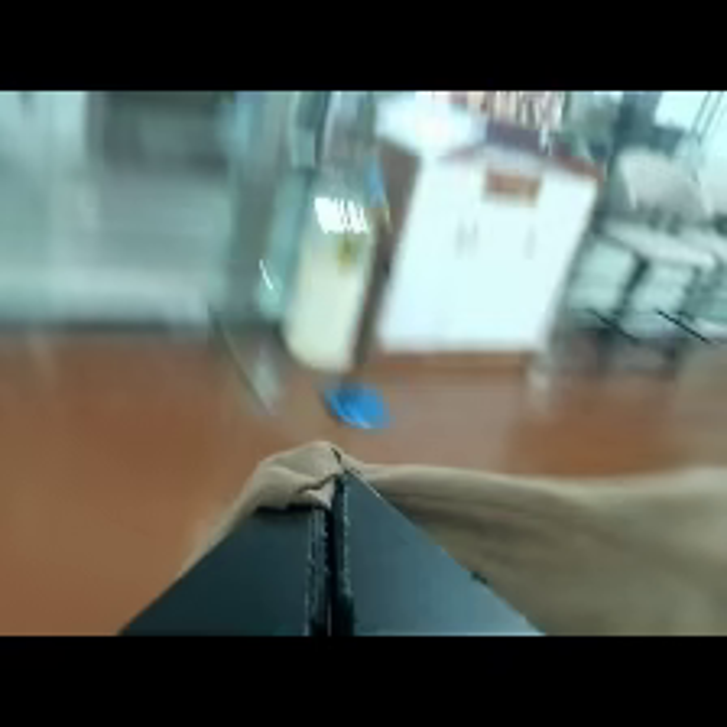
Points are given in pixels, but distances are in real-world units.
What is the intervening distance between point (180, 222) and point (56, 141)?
300 mm

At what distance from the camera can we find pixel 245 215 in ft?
5.702

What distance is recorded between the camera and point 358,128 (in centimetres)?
165.2

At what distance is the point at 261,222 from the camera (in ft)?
5.746

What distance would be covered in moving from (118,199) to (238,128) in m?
0.296

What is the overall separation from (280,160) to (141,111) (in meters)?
0.303

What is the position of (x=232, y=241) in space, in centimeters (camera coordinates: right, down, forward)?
(-24.3, -30.6, 177.4)

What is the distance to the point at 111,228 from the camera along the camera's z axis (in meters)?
1.663

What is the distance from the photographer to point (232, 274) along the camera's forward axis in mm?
1805

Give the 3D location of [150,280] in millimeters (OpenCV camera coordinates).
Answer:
(-417, -212, 1729)

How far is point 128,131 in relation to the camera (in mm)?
1605

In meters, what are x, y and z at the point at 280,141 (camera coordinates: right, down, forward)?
(-0.124, -0.502, 1.665)

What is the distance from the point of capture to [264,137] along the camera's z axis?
1661 millimetres

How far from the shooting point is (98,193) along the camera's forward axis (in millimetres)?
1619

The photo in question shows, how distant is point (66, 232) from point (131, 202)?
0.149 m

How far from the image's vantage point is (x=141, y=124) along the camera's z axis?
63.33 inches

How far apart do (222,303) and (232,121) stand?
413mm

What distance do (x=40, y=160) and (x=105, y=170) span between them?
5.03 inches
